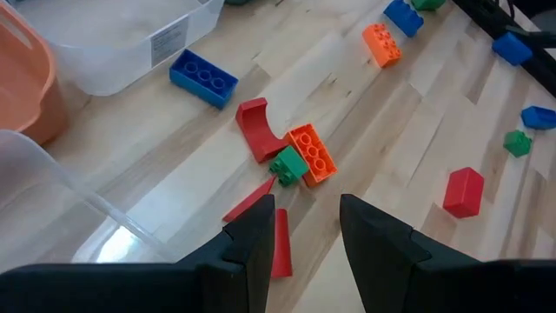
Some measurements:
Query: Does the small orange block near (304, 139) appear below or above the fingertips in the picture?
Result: Above.
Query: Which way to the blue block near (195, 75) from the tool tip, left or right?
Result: left
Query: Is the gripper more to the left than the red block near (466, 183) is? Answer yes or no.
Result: Yes.
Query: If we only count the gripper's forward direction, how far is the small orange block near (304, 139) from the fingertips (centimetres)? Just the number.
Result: 21.3
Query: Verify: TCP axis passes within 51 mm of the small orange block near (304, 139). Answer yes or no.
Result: Yes.
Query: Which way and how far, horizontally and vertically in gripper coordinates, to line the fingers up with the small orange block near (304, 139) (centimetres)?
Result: 1.6 to the right and 3.3 down
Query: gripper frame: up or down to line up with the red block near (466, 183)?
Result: down
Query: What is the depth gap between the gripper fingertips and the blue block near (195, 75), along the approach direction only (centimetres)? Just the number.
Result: 21.7
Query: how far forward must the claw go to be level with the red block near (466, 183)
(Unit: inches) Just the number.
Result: 9.4
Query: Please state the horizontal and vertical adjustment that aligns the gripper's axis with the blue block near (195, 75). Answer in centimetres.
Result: 10.2 to the left and 3.8 up
